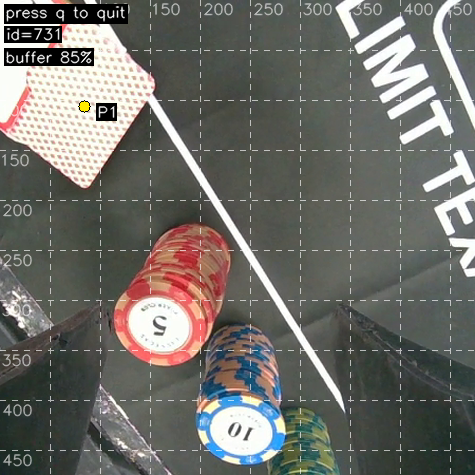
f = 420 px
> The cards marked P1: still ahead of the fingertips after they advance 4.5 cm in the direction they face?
yes
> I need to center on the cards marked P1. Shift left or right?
left
